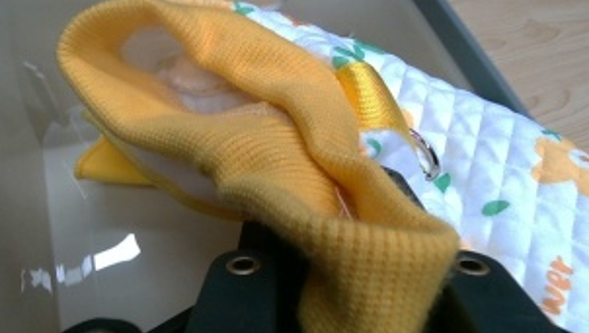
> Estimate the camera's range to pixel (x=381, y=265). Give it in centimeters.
It's roughly 6.4 cm from the lens.
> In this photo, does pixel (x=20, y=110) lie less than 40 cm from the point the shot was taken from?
yes
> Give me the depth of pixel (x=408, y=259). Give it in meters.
Around 0.064 m.
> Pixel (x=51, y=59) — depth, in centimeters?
Depth: 18.7 cm.
